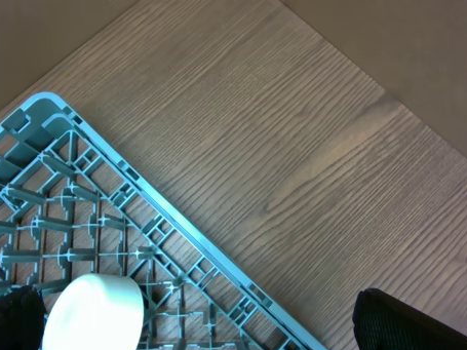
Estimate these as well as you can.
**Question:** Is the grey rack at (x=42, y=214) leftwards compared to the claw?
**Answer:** Yes.

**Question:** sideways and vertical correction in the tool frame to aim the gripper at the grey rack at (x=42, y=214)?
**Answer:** Left by 22 centimetres, down by 15 centimetres.

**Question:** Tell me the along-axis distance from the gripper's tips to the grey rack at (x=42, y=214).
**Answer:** Roughly 32 centimetres.

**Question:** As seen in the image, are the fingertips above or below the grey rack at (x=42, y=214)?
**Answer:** Below.

